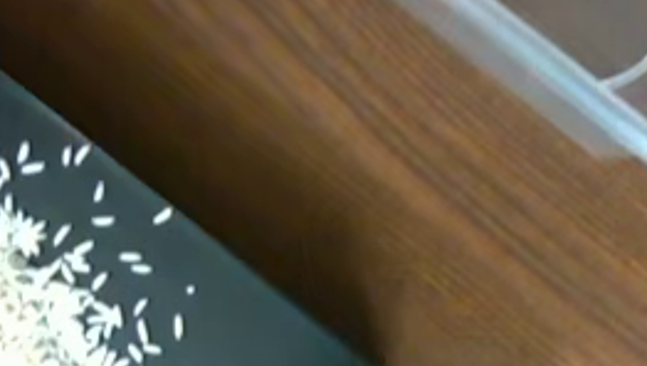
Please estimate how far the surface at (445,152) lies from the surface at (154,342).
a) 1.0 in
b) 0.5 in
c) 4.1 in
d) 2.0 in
c)
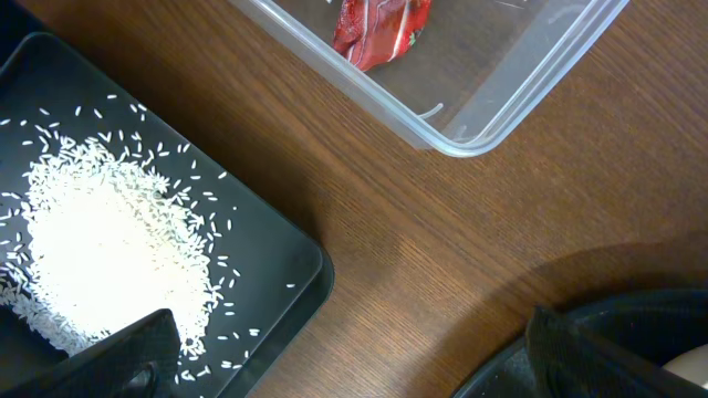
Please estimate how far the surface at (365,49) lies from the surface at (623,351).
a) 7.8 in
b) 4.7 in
a)
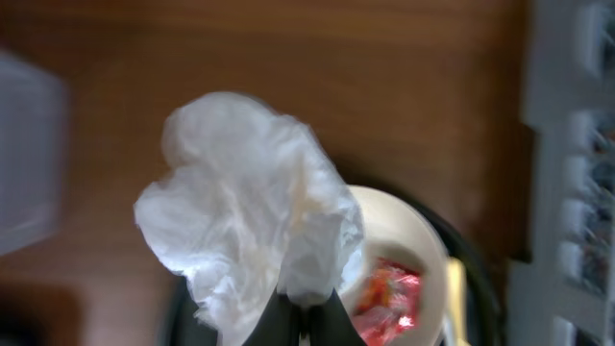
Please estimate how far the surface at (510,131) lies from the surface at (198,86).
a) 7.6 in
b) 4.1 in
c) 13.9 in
c)
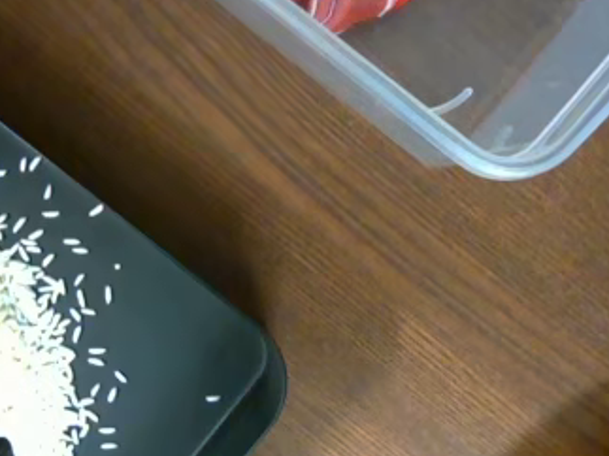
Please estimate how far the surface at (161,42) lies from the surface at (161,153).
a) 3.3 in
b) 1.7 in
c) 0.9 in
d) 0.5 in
b)
